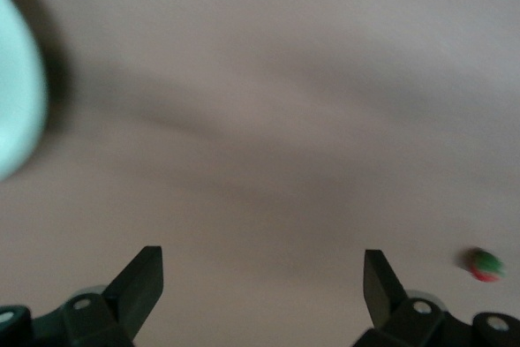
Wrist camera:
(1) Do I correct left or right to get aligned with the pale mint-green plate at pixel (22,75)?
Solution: left
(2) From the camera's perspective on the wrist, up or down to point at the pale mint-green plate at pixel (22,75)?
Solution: up
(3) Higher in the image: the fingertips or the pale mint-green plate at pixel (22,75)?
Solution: the pale mint-green plate at pixel (22,75)
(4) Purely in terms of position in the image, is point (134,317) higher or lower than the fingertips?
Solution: lower
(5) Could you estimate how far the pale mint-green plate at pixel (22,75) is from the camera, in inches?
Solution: 9.6
